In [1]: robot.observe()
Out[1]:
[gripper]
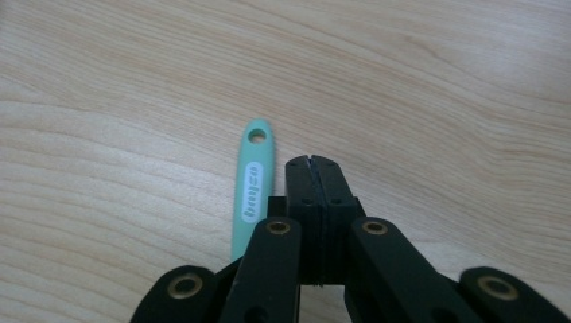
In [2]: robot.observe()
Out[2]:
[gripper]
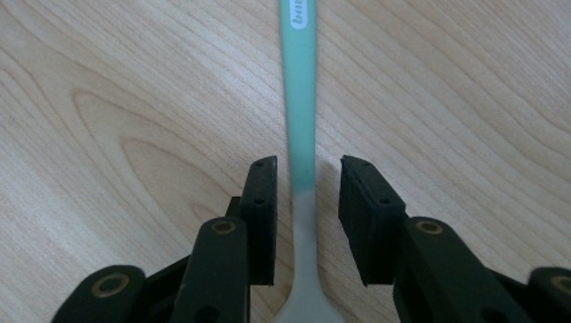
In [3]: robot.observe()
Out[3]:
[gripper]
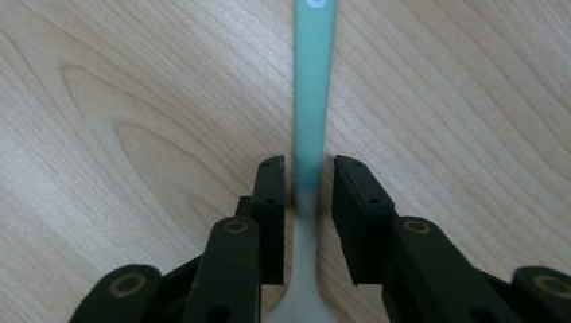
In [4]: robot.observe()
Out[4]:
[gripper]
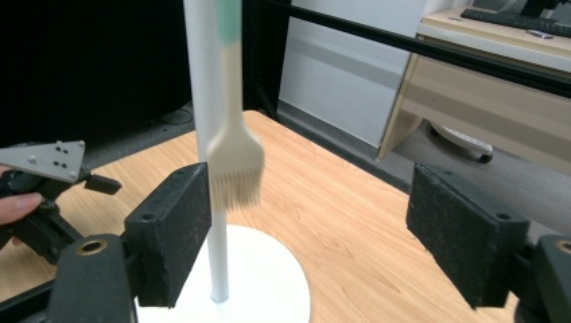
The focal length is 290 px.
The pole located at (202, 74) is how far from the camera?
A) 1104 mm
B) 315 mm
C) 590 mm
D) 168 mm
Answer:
D
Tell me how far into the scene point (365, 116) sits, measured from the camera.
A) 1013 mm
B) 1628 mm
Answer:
B
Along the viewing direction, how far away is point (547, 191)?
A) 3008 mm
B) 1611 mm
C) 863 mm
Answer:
B
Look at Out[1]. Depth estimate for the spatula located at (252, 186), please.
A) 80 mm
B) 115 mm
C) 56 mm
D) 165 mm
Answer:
B
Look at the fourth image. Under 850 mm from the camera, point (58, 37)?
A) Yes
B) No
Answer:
B
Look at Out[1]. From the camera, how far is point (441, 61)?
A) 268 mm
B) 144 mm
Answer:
B
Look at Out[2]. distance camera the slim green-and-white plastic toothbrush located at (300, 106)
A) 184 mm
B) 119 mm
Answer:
B
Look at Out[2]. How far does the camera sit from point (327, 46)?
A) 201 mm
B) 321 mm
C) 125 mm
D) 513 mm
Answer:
C
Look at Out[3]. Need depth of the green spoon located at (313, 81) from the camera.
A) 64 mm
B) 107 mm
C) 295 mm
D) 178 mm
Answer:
B
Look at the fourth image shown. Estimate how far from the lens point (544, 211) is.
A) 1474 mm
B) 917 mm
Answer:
A
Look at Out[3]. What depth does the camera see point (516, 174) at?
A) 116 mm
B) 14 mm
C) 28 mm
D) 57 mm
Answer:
A
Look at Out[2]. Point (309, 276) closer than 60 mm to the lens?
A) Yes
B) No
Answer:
B
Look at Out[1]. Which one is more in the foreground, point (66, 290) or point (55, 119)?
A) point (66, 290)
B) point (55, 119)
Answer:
A
